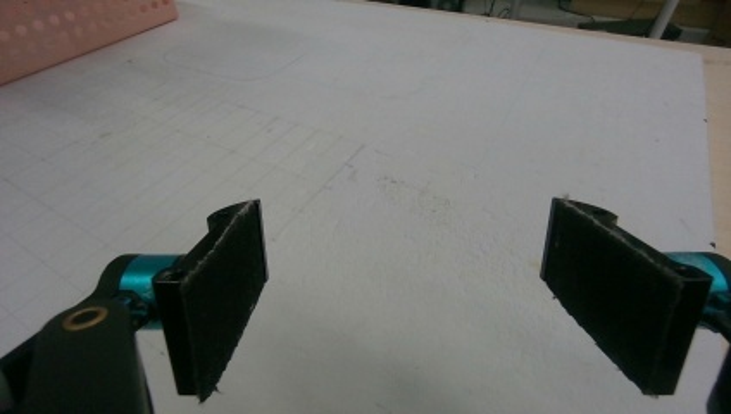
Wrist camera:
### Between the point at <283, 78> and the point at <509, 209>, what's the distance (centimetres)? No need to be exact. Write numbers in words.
Twenty-three centimetres

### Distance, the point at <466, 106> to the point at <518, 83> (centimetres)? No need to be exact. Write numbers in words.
Six centimetres

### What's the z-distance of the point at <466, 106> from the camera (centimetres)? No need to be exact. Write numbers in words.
Twenty-nine centimetres

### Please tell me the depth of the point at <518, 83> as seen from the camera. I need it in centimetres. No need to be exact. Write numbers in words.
Thirty-one centimetres

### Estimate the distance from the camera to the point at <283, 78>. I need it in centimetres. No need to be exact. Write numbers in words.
Thirty-three centimetres

